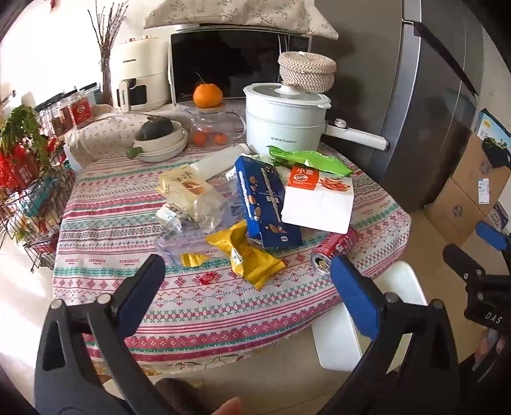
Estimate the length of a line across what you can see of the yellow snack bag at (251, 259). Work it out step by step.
True size ≈ 9.9 cm
Opposite edges: (225, 229), (268, 278)
Size in the image = sqrt((268 - 225)^2 + (278 - 229)^2) = 65 px
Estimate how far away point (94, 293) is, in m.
0.224
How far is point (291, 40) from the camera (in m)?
0.460
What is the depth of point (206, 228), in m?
0.348
